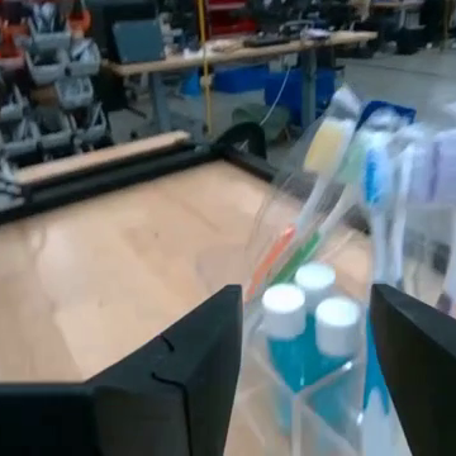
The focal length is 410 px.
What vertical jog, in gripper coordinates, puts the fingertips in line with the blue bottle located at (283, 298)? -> down: 2.1 in
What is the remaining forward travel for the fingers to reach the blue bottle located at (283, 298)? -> 3.6 in
